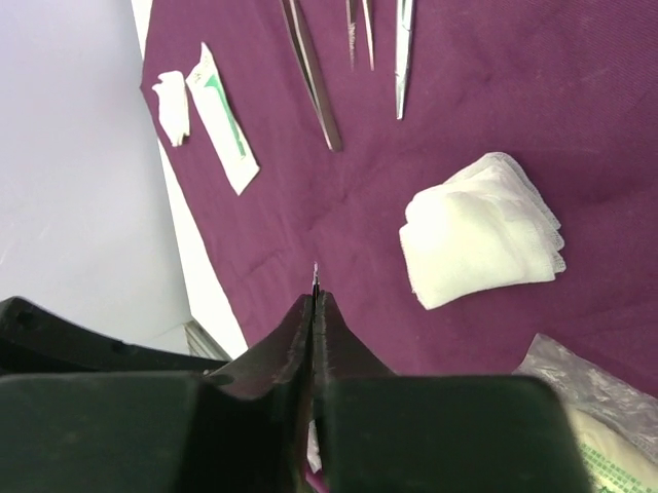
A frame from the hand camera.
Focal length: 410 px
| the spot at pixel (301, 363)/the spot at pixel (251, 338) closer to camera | The spot at pixel (301, 363). |
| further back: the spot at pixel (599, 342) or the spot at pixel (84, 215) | The spot at pixel (84, 215). |
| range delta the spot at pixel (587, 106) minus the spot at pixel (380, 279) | -12 cm. |
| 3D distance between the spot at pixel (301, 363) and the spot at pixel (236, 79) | 31 cm. |
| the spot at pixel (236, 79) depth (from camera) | 34 cm. |
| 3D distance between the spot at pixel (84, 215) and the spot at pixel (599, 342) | 61 cm. |
